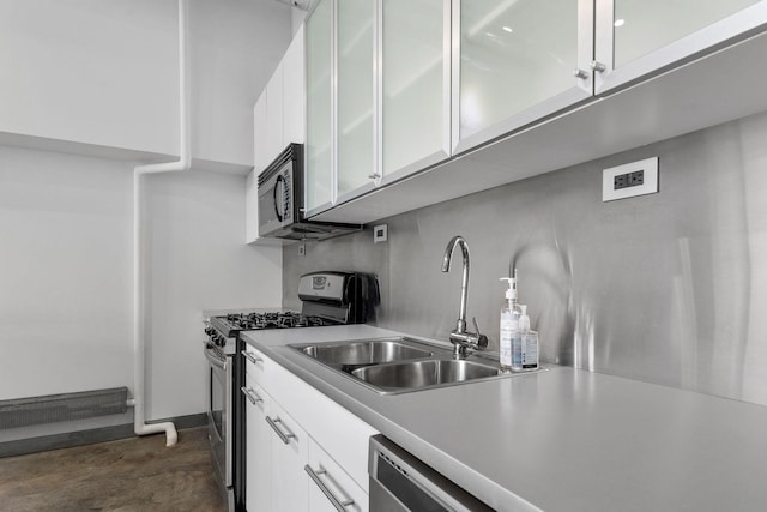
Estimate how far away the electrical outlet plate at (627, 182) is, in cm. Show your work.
Opposite edges: (602, 184), (659, 174)
True size ~ 14.2 cm
Size in the image = sqrt((659 - 602)**2 + (184 - 174)**2) = 58 px
Focal length ~ 430 px
Depth = focal length * true size / size in the image = 430 * 14.2 / 58 = 105.3 cm
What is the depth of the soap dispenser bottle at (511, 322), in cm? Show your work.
Opposite edges: (510, 277), (510, 368)
True size ~ 24.9 cm
Size in the image = 368 - 277 = 91 px
Depth = focal length * true size / size in the image = 430 * 24.9 / 91 = 117.7 cm
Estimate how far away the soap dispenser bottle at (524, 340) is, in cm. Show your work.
Opposite edges: (525, 304), (525, 369)
True size ~ 17.3 cm
Size in the image = 369 - 304 = 65 px
Depth = focal length * true size / size in the image = 430 * 17.3 / 65 = 114.4 cm
